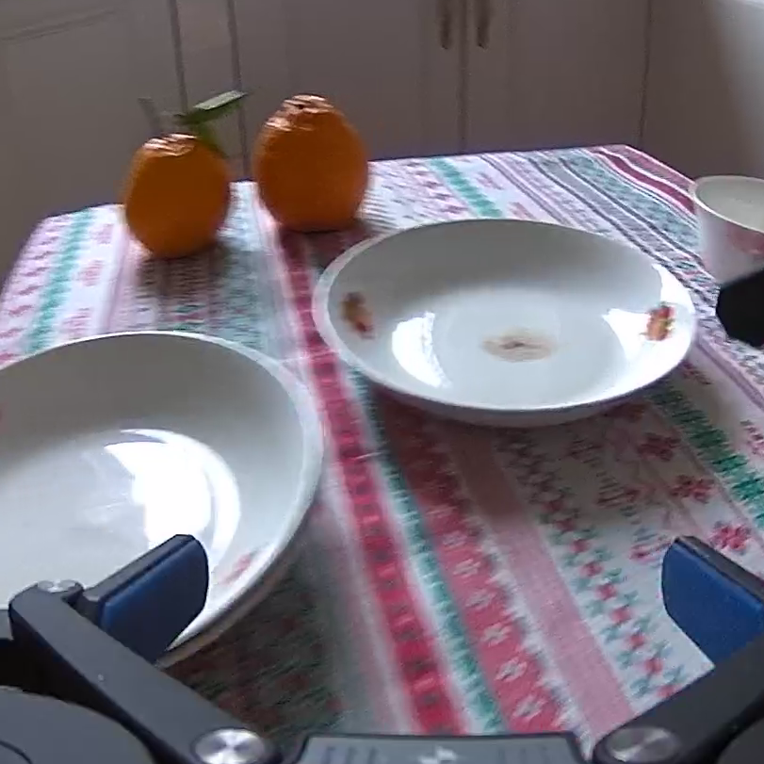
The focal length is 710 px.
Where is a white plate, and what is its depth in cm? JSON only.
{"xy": [510, 323], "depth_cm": 37.2}
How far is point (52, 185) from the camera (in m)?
0.951
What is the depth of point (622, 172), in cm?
58.6
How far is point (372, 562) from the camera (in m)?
0.240
